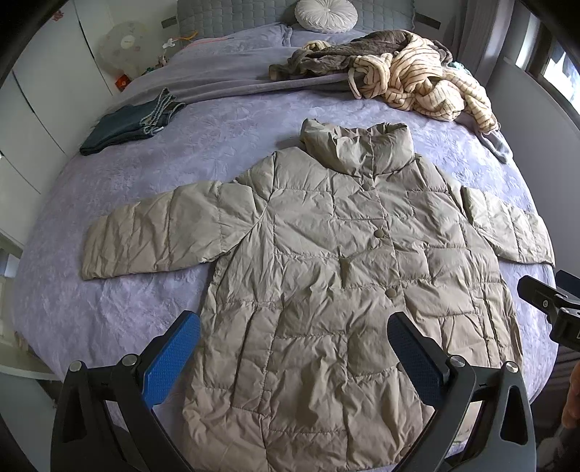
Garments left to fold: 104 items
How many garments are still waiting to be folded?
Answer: There are 104 items left to fold.
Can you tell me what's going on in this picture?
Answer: A black gripper with blue pads is held over a bed where a padded, greyish-beige jacket is spread out, with other fabrics lying around it.
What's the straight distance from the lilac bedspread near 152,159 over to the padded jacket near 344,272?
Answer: They're about 51.8 centimetres apart.
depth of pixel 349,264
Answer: About 31.7 centimetres.
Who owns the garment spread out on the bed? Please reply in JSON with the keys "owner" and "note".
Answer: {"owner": null, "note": "The photo can't show who owns the garment."}
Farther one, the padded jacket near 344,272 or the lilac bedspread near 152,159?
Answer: The lilac bedspread is deeper.
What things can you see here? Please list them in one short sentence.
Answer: I can see a bed, a padded jacket, a pale patterned blanket, a dark folded cloth, a round cushion and a black gripper.
